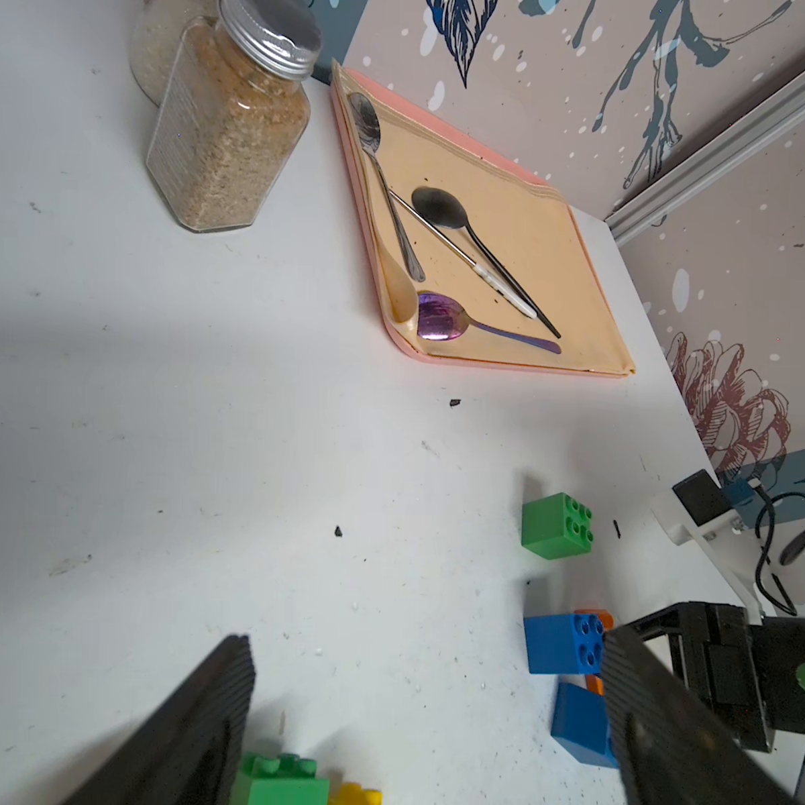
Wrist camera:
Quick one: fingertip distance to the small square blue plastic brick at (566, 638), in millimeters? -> ~233 millimeters
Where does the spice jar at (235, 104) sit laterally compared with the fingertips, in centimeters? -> 8.3 centimeters to the left
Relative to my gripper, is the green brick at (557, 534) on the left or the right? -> right
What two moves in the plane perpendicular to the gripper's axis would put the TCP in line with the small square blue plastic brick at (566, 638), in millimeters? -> 91 millimeters to the right; 172 millimeters down
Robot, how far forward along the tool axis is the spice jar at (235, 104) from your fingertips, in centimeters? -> ~17.1 centimeters
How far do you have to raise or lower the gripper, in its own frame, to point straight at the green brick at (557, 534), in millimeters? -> 138 millimeters down
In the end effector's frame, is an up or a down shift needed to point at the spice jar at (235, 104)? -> up
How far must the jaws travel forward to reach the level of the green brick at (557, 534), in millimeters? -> ~179 millimeters
